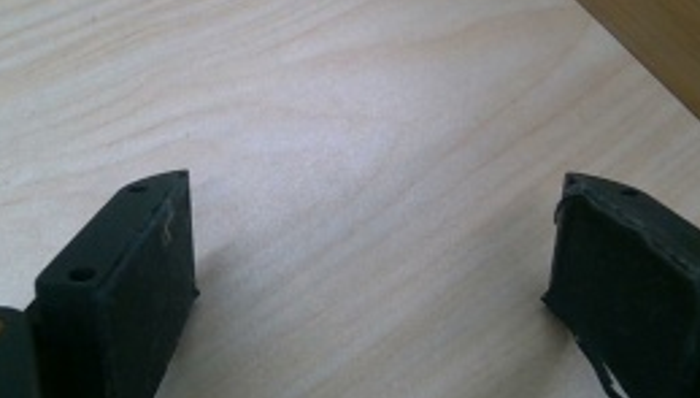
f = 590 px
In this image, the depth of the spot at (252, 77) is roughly 5.0 inches.
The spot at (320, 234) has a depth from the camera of 4.4 inches.
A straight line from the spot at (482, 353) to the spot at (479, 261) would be 0.7 inches long.
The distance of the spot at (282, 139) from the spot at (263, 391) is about 1.9 inches.
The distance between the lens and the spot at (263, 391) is 3.9 inches.
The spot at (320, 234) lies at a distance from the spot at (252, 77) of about 1.6 inches.
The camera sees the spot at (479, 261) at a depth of 4.4 inches.
